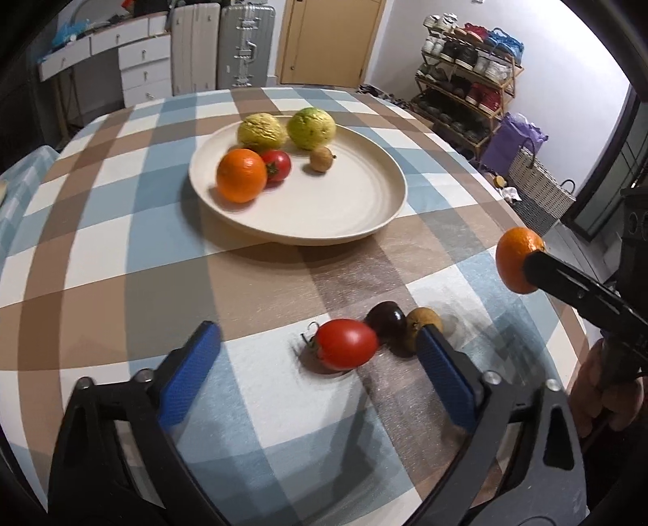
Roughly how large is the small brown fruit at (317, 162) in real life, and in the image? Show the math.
Actual size: about 2.6 cm
Opposite edges: (311, 169), (330, 150)
Size in pixels = sqrt((330 - 311)^2 + (169 - 150)^2) = 27 px
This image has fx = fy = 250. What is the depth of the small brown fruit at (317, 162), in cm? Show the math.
Distance = focal length * actual size / size in pixels = 250 * 2.6 / 27 = 24.1 cm
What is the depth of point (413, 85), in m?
1.681
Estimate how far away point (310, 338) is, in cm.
14.1
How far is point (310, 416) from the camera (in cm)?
11.4
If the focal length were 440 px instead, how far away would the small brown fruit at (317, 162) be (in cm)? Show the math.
Distance = focal length * actual size / size in pixels = 440 * 2.6 / 27 = 42.4 cm
